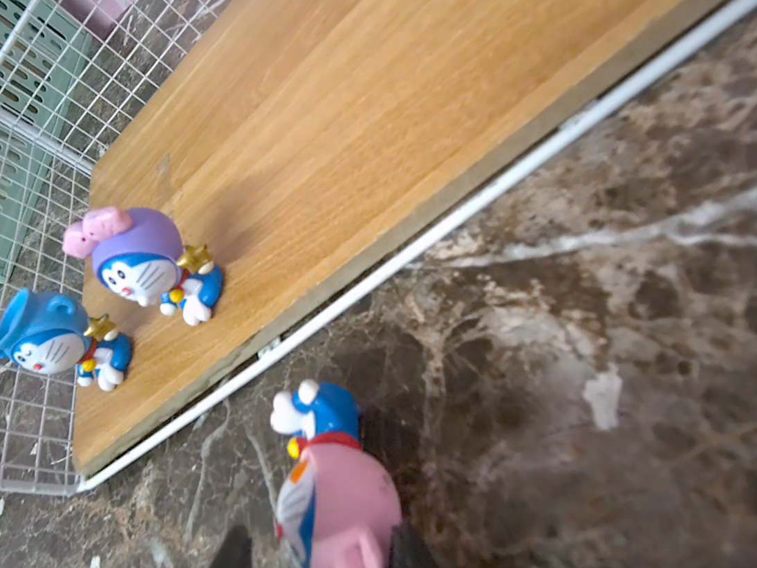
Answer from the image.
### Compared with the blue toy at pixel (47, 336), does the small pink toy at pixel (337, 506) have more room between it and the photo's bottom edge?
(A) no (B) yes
A

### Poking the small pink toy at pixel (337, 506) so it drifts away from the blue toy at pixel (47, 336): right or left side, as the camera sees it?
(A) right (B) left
B

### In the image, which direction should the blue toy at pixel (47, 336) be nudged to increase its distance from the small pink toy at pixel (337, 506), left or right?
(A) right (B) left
B

